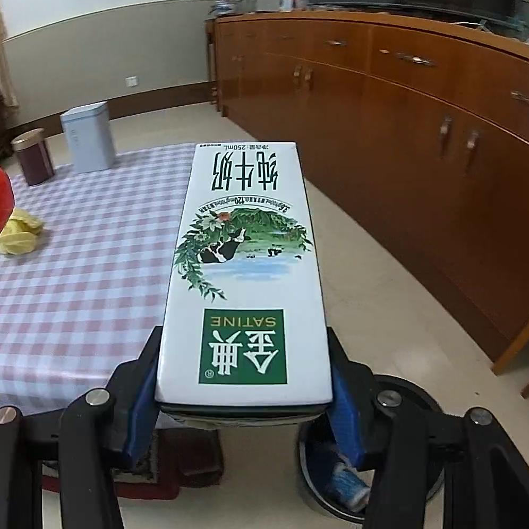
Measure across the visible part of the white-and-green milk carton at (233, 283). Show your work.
Real size ≈ 5.0 cm
Edge pixels: (169, 283), (319, 283)
Size in the image = 319 − 169 = 150 px
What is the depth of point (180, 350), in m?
0.093
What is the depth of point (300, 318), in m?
0.098
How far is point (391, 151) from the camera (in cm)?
88.3
